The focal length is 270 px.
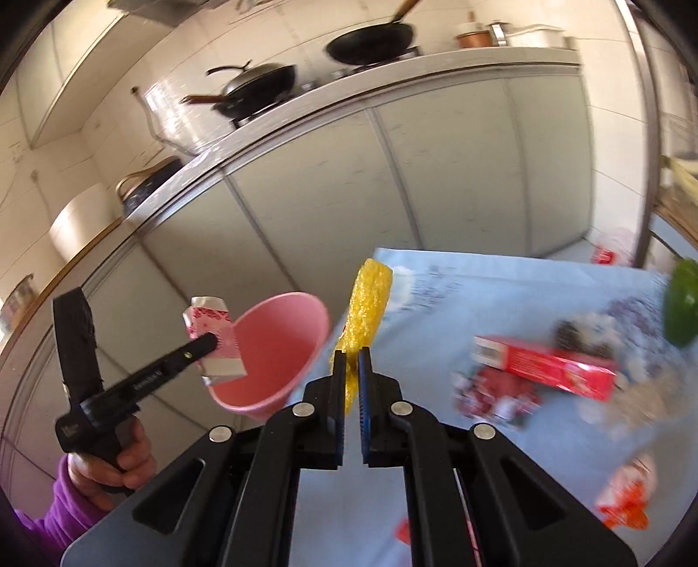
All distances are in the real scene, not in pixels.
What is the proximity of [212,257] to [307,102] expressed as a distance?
1.665 ft

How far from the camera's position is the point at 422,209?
0.691 m

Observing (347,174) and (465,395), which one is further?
(347,174)

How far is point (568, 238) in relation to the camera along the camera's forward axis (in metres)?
0.777

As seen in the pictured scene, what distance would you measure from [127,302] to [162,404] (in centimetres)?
29.8

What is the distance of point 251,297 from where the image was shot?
823 mm

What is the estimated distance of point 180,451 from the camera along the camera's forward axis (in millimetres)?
527

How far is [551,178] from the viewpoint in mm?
630

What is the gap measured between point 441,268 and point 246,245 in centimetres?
56.0

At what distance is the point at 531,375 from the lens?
165 mm

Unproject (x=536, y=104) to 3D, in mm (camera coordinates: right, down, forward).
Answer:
(535, -525, 488)

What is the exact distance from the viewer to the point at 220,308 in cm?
25.6

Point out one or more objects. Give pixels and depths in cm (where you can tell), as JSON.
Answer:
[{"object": "steel scrubber", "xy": [576, 336], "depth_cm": 17.4}, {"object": "red box", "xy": [544, 366], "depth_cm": 15.5}, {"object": "blue floral cloth", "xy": [502, 297], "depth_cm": 27.8}, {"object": "orange-white wrapper", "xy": [623, 502]}, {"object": "green pepper", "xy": [680, 305]}, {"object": "bin", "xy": [279, 350], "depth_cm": 50.4}]

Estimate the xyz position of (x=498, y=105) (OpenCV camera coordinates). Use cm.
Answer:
(39.4, -48.3, 50.6)

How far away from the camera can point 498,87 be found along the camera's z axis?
1.551 ft

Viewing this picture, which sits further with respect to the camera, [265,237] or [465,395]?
[265,237]

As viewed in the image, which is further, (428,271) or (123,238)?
(123,238)

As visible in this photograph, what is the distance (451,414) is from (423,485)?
0.665 ft
